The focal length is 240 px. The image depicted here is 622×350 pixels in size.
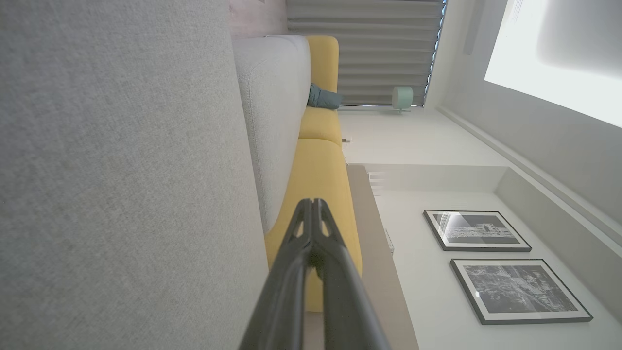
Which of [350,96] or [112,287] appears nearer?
[112,287]

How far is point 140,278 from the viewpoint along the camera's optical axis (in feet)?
0.545

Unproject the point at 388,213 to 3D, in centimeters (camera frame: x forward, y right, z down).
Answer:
(195.3, 63.2, 22.4)

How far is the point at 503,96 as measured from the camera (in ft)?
7.913

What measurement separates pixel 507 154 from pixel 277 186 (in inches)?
94.43

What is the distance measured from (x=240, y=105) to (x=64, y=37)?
28.8 centimetres

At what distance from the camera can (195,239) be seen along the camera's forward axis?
234 millimetres

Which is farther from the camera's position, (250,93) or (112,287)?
(250,93)

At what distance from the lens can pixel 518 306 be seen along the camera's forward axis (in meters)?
1.198

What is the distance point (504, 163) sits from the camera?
2076mm

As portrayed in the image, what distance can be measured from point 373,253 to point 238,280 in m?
1.023

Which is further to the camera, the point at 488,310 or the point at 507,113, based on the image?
the point at 507,113

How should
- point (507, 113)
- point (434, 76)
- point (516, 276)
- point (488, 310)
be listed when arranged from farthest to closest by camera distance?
point (434, 76) > point (507, 113) > point (516, 276) > point (488, 310)

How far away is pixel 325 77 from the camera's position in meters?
2.629

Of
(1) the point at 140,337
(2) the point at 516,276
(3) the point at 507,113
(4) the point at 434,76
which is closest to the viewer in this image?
(1) the point at 140,337

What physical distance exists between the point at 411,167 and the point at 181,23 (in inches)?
83.87

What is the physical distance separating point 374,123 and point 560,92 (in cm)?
171.0

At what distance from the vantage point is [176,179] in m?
0.203

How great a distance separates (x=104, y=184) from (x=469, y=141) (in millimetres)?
3049

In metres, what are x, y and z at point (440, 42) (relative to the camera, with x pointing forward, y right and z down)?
(3.188, 1.769, -1.970)

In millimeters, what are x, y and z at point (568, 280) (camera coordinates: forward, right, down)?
(1326, 1531, 565)

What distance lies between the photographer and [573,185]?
5.443 feet

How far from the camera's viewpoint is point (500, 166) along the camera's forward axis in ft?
6.700
